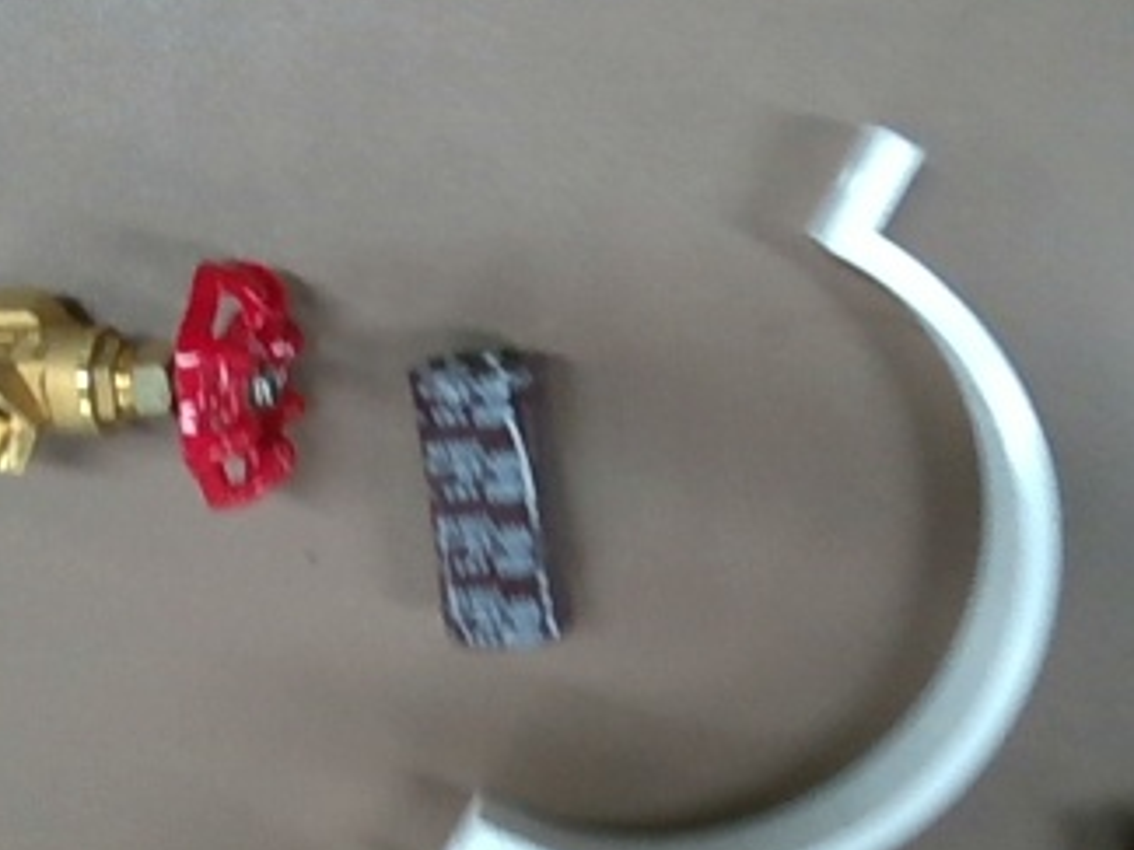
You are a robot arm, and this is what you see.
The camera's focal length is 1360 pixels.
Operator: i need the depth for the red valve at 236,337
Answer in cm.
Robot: 26.7
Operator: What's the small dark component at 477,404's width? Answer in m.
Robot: 0.024
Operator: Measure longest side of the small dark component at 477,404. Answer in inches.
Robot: 2.5
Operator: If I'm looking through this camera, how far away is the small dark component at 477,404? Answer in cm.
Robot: 28.1
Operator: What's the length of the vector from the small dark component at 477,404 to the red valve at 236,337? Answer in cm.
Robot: 5.1
